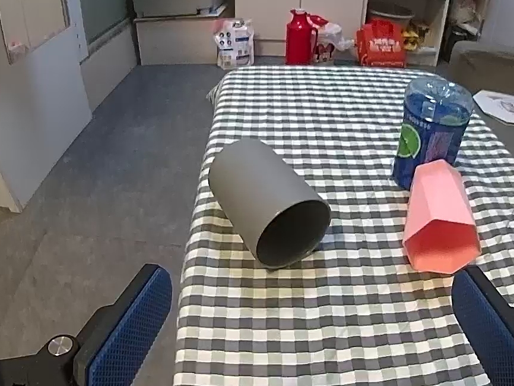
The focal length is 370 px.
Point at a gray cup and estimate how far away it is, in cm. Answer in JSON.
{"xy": [250, 204], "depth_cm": 27.3}
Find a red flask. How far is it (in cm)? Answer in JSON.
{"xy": [299, 35], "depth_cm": 159.1}
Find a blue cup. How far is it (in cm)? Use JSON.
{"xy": [437, 107], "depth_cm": 33.1}
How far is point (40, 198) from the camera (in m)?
1.012
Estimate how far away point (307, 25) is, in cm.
156.8
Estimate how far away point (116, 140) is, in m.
1.308
